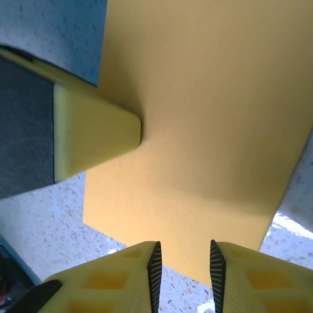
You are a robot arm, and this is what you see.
Q1. What forward advance puts the fingertips level with the paper at [220, 117]?
(A) 8.6 centimetres
(B) 2.3 centimetres
(C) 4.5 centimetres
A1. C

Q2. Before approaching the paper at [220, 117], how far must I move horizontally and vertically to be lined up?
(A) 1.6 centimetres to the right; 3.8 centimetres up
(B) 1.6 centimetres to the right; 3.8 centimetres down
A2. A

